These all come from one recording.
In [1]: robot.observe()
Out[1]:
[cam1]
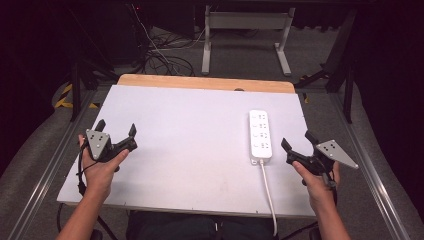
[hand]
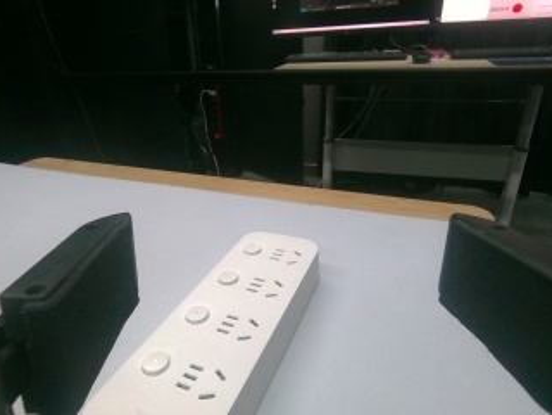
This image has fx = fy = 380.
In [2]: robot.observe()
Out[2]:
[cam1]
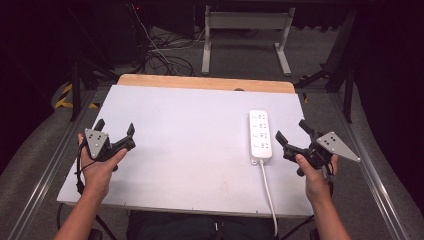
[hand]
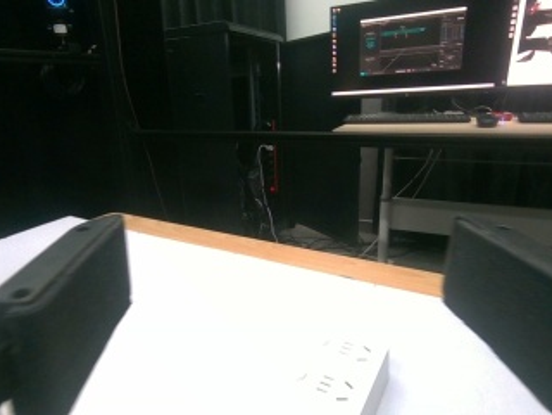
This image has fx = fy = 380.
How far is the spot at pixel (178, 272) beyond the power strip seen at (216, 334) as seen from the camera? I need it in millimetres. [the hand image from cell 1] 111
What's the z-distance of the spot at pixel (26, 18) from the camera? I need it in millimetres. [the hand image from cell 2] 1134
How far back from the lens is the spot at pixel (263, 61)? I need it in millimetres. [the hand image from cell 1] 2048
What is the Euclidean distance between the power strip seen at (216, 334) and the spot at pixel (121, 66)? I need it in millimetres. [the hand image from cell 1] 1609
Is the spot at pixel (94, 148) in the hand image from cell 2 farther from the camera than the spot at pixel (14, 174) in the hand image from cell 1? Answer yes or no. yes
